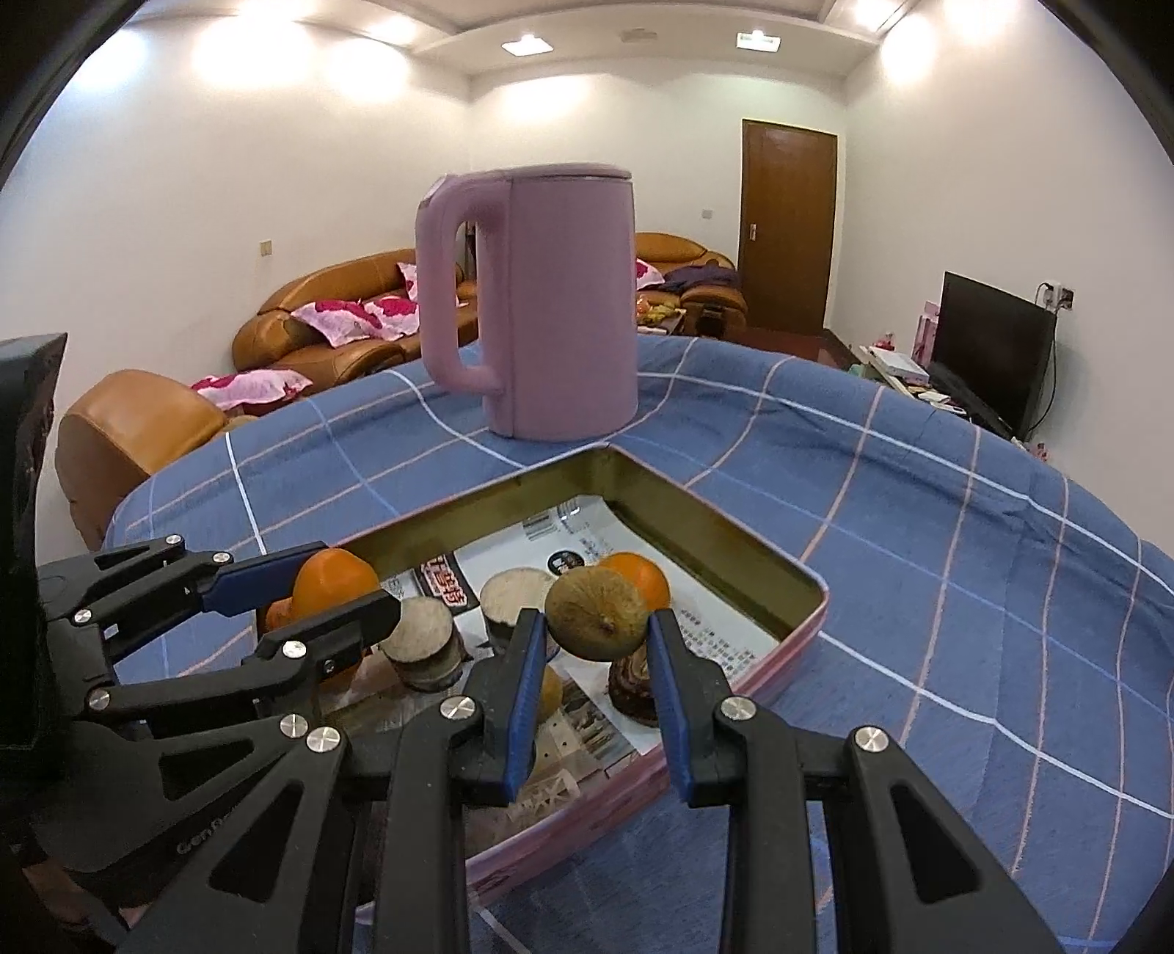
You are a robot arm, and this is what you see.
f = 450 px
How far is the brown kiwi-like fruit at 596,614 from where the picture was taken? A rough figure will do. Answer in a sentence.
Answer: Measured from the camera, the brown kiwi-like fruit at 596,614 is 4 in away.
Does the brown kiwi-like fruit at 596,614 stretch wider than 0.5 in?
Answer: yes
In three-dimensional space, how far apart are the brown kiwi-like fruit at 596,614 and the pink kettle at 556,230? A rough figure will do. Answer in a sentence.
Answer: As the crow flies, the brown kiwi-like fruit at 596,614 to the pink kettle at 556,230 is 10 in.
